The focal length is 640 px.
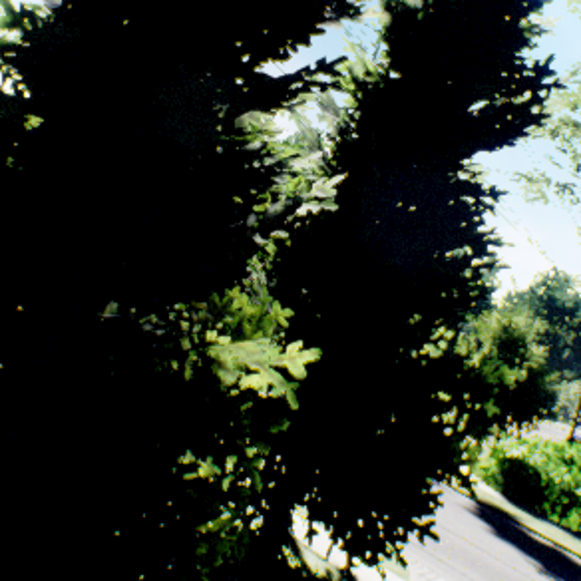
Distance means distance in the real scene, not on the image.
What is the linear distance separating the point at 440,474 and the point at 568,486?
1611 centimetres

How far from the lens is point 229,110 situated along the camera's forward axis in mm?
5187

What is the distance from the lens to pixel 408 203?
11062mm

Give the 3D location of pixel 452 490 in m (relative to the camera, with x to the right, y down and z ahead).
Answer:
(5.41, 6.27, 23.09)

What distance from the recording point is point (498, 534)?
1963cm

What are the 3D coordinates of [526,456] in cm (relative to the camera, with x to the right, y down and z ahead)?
(890, 585, 2585)

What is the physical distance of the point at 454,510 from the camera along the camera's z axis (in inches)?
799

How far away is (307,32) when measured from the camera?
5950mm

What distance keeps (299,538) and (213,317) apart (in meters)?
6.78

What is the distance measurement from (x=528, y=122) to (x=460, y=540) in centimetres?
1120

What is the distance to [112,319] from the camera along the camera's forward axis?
712cm

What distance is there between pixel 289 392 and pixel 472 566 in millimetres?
10782

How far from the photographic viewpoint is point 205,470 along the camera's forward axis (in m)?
6.88

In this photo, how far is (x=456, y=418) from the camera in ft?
38.3

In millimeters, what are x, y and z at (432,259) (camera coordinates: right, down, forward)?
(2251, -585, 10158)

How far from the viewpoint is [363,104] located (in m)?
10.3
